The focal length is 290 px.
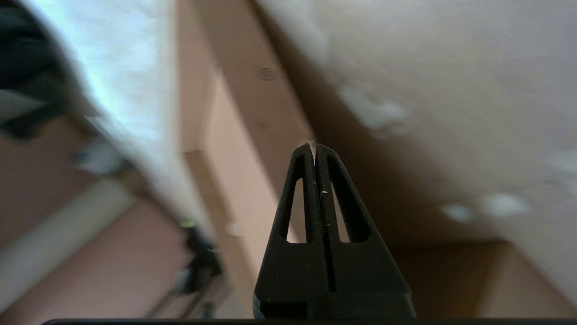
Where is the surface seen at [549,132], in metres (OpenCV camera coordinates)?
(0.153, -0.018, 0.172)

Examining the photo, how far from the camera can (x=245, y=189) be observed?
384 mm

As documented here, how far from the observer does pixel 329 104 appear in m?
0.278

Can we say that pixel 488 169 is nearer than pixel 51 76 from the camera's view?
Yes

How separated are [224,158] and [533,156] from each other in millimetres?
347

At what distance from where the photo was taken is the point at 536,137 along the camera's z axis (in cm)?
17.8

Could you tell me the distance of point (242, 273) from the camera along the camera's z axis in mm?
480

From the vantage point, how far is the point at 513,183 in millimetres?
205

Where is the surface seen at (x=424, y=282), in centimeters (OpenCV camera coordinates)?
(12.0, 10.6, 26.0)

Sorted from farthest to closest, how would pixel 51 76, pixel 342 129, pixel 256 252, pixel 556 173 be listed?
1. pixel 51 76
2. pixel 256 252
3. pixel 342 129
4. pixel 556 173

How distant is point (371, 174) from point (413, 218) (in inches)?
2.44

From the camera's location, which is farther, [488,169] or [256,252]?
[256,252]

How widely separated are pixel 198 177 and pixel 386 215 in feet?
1.091

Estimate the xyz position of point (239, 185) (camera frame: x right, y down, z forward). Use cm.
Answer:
(-6.9, 3.0, 40.1)

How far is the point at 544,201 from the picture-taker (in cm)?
19.8

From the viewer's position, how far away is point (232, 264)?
0.485m

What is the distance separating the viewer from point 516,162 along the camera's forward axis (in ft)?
0.641

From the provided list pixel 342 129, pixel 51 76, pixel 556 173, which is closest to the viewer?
pixel 556 173

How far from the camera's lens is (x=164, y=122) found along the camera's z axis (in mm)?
640

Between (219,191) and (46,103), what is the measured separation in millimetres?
770

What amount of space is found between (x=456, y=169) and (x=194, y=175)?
1.368ft

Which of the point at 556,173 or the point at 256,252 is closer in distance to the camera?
the point at 556,173

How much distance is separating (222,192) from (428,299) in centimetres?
35.7
